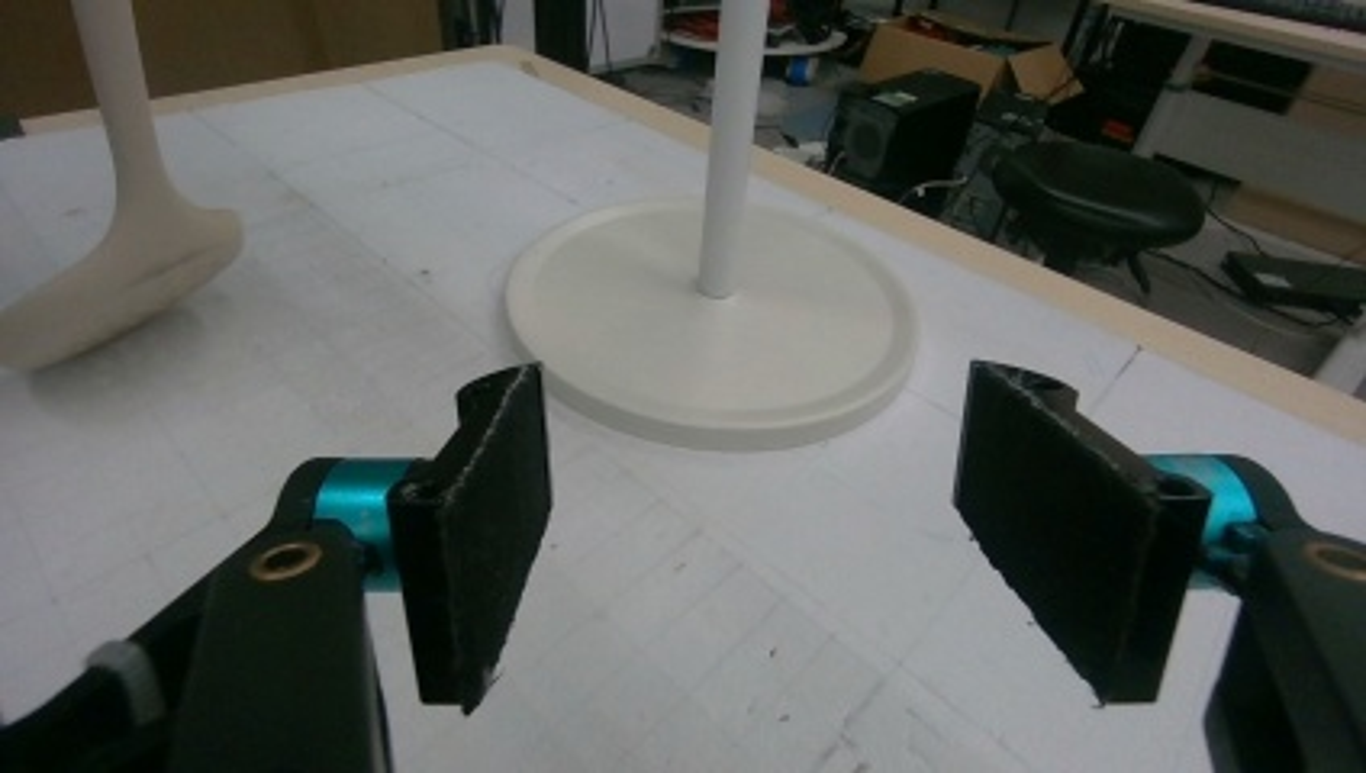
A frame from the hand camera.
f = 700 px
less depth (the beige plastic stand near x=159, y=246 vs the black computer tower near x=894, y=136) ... The beige plastic stand.
